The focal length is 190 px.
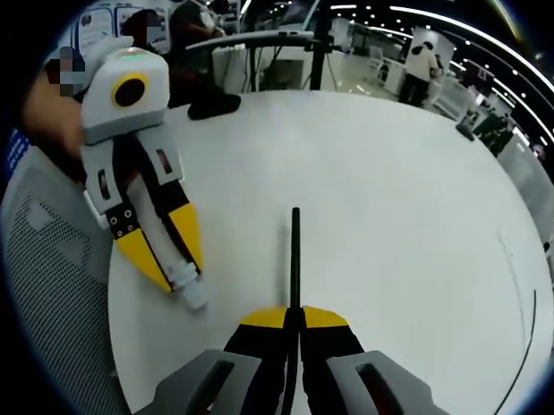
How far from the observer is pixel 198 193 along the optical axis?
192 millimetres

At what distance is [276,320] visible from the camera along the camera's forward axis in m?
0.080

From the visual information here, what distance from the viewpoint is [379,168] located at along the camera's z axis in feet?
0.739

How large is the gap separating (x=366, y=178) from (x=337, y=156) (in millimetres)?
49

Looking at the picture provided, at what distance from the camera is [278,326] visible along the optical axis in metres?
0.075

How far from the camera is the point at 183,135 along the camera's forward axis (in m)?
0.265

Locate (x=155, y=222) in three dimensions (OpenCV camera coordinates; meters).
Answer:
(-0.128, 0.014, 0.169)

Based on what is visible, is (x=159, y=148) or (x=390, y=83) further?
(x=390, y=83)

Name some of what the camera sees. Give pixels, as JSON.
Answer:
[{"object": "black cable", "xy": [294, 251]}]

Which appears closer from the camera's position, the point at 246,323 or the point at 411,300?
the point at 246,323

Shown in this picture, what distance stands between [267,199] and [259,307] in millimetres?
102

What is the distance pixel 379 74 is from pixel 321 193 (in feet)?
14.954

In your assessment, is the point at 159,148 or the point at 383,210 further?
the point at 383,210

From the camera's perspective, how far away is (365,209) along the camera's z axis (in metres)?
0.183

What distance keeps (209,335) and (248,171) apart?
0.171 meters

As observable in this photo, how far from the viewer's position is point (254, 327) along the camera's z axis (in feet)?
0.239

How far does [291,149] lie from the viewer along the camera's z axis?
0.238 metres

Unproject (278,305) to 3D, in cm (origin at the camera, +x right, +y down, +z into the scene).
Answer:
(0.1, 7.3, 12.9)
